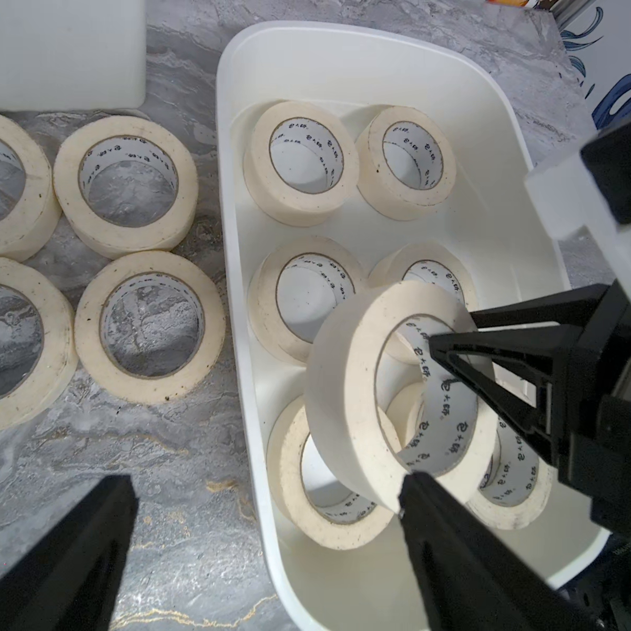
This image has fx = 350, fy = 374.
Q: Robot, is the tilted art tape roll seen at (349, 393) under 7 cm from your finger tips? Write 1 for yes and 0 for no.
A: 0
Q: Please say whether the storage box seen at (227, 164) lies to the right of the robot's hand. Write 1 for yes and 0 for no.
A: 0
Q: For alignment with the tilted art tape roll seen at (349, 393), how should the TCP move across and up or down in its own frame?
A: right 4.6 cm and down 4.7 cm
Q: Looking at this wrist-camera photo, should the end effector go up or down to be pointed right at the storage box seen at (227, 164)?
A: up
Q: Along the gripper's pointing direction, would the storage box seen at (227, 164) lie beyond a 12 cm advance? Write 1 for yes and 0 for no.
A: 1
